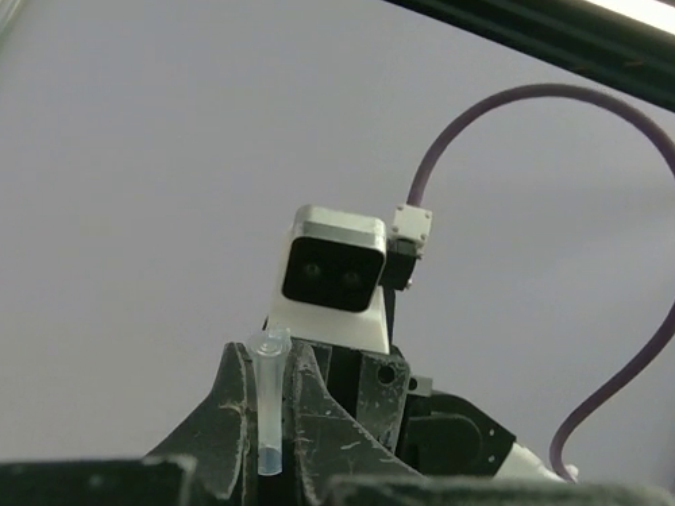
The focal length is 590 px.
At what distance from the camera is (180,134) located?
0.739 metres

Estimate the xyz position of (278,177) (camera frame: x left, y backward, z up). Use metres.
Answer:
(0.076, -0.732, 0.094)

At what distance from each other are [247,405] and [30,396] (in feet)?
2.284

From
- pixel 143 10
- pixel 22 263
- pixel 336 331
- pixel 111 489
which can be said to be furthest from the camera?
pixel 143 10

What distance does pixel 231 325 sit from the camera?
2.293 feet

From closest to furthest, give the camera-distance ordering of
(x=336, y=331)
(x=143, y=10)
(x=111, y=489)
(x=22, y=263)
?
(x=111, y=489)
(x=336, y=331)
(x=22, y=263)
(x=143, y=10)

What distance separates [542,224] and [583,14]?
174.2cm

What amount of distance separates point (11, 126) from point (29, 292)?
8.84 inches

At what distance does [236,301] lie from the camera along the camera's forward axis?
27.74 inches

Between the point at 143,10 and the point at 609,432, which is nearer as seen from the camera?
the point at 609,432

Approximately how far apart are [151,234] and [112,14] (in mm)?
309

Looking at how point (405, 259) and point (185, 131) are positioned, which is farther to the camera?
point (185, 131)

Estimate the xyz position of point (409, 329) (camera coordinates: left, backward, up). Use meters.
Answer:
(-0.084, -0.706, -0.092)

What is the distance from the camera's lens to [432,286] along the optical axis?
28.19 inches

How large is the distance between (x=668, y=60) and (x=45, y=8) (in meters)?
2.198

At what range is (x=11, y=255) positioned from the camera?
2.304 feet

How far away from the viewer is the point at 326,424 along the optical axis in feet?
0.297

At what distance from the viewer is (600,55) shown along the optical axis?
2323 millimetres

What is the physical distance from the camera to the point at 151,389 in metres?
0.682

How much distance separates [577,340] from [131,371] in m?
0.534

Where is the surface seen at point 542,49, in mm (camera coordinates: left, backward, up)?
(-757, -2312, 761)

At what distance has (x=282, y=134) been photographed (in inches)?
29.22

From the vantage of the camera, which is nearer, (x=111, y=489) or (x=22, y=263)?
(x=111, y=489)
